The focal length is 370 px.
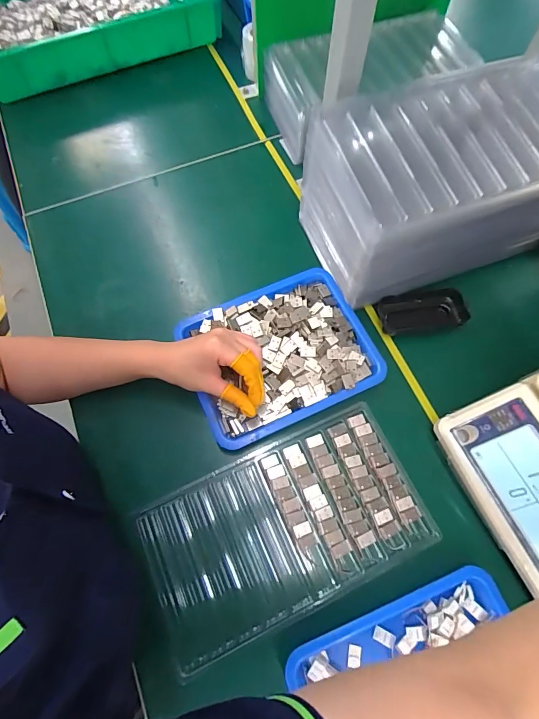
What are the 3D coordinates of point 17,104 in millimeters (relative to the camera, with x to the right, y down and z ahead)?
(-447, -452, 654)

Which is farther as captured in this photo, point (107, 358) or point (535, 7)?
point (535, 7)

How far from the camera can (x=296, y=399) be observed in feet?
1.419

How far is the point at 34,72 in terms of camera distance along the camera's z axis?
0.625 meters

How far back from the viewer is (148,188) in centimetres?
58.9

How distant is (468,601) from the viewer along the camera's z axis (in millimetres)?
366

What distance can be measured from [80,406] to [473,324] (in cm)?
51.8

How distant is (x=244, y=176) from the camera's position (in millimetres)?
609

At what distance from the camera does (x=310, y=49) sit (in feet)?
1.878

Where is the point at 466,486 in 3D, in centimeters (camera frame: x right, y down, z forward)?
(21.0, 13.5, 39.4)

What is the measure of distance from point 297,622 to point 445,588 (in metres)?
0.149

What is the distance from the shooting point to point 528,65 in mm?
424

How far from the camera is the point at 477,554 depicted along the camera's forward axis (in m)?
0.380

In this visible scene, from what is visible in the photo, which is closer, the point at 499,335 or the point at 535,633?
the point at 535,633

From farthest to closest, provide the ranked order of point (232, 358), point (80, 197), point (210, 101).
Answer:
point (210, 101), point (80, 197), point (232, 358)

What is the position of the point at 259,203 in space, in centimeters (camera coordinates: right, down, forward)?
(-1.7, -25.7, 60.8)

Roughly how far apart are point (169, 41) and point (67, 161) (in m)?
0.298

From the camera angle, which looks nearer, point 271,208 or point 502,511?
point 502,511

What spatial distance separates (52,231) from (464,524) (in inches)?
26.32

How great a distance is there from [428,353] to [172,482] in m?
0.358

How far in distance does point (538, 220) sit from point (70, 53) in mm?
774

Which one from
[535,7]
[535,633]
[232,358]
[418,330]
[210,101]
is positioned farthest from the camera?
[535,7]

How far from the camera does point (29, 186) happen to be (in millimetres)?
581
